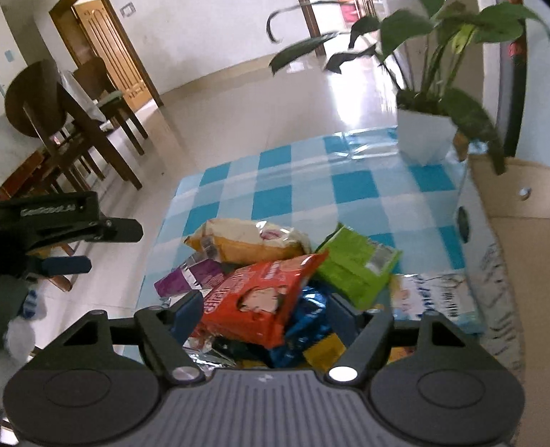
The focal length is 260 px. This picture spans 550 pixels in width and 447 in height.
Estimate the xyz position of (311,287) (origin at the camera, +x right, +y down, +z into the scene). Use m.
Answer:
(0.032, 0.056, 0.227)

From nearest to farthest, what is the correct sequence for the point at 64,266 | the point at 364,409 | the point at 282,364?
1. the point at 364,409
2. the point at 282,364
3. the point at 64,266

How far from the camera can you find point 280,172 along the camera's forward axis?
1.287ft

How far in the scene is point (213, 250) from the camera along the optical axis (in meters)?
0.275

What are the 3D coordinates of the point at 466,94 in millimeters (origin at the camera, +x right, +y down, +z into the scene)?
(174, -118, 173)

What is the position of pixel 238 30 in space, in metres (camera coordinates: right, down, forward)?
(-0.317, -1.777, 1.954)

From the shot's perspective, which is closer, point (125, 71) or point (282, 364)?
point (282, 364)

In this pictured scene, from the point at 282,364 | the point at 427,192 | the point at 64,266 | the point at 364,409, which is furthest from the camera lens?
the point at 427,192

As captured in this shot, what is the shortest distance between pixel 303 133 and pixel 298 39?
1.574 metres

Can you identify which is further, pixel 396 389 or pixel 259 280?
pixel 259 280

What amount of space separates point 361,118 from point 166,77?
2.233 m

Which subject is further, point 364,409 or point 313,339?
point 313,339

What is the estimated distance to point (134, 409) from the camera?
0.038 m

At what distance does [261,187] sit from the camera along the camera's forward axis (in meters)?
0.384

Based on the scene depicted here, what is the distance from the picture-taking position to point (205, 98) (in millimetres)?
2013

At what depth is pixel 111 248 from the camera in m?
0.937

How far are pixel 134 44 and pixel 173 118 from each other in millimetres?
1213

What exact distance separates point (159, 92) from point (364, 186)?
2.914m

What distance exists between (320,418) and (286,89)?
180.2 centimetres

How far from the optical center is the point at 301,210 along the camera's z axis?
326mm

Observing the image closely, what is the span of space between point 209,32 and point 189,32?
20.3 centimetres

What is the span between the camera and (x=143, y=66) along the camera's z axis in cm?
221.5

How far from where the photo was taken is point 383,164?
1.121 feet
